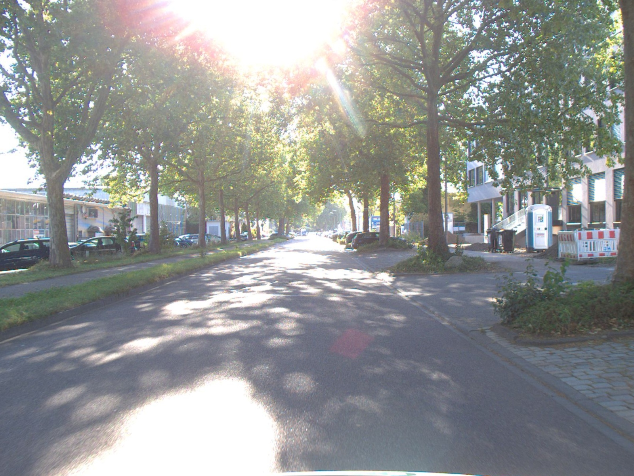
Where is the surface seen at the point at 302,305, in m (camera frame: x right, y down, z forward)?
(-0.32, 1.37, 13.70)

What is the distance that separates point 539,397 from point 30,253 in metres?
28.4

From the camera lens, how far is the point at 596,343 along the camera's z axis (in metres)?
8.20

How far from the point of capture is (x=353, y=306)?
13687 millimetres

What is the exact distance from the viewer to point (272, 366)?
7.37 metres

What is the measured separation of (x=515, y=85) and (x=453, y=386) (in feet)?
42.6

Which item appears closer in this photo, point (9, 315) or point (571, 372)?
point (571, 372)

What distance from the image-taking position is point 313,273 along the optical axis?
24925 millimetres

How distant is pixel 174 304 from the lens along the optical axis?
14653 millimetres

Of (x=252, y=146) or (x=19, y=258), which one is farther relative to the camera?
(x=252, y=146)

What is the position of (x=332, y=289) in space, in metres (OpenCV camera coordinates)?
(0.44, 1.36, 17.72)

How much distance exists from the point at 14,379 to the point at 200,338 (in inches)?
111

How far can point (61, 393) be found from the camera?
6.31 m

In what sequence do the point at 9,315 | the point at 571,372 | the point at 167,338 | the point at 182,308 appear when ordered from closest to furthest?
the point at 571,372, the point at 167,338, the point at 9,315, the point at 182,308

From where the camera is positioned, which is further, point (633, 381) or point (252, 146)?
point (252, 146)

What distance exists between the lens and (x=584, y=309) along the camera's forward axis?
352 inches

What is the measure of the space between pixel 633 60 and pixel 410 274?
14349mm

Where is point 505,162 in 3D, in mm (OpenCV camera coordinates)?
(8224, -3114, 27655)

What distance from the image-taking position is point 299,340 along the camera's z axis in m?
9.09

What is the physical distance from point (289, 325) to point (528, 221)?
24296mm

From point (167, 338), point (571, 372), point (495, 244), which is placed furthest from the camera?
point (495, 244)

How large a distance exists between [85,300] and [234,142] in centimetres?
2865

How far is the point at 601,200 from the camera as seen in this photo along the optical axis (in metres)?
40.4
